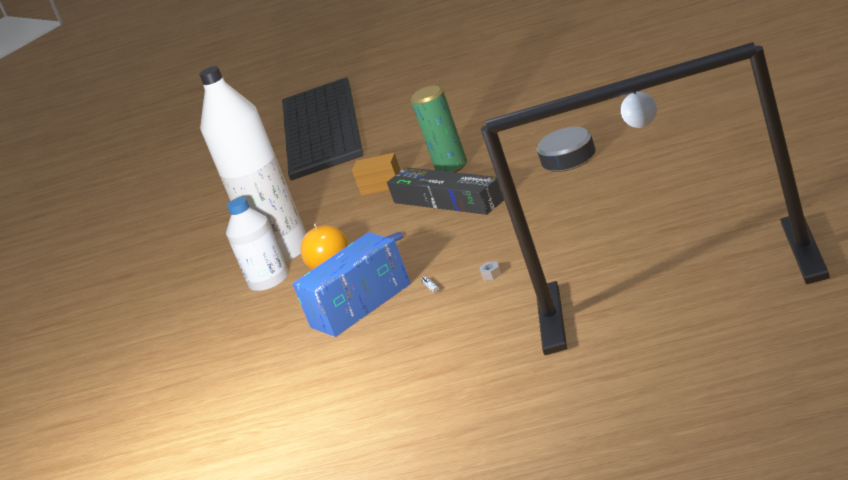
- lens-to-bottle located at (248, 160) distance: 246 centimeters
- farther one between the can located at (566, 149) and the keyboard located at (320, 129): the keyboard
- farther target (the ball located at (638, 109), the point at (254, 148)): the point at (254, 148)
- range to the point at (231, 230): 245 centimeters
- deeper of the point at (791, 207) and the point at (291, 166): the point at (291, 166)
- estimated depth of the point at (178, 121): 323 centimeters
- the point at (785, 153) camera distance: 202 centimeters
